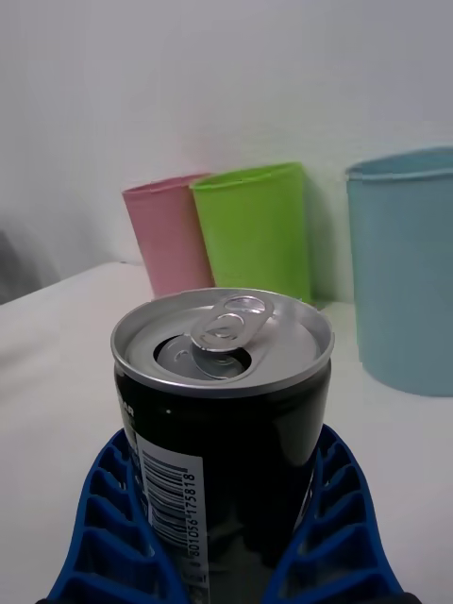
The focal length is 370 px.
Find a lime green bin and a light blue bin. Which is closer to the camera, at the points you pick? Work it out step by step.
Lime green bin: at (254, 227), depth ≈ 47.9 cm
Light blue bin: at (401, 223), depth ≈ 30.7 cm
Compare the depths: 30.7 < 47.9
Closer to the camera: light blue bin
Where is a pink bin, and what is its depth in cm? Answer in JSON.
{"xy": [167, 229], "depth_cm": 57.6}
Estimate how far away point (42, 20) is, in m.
0.813
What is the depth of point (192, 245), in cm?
58.6
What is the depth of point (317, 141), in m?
0.510
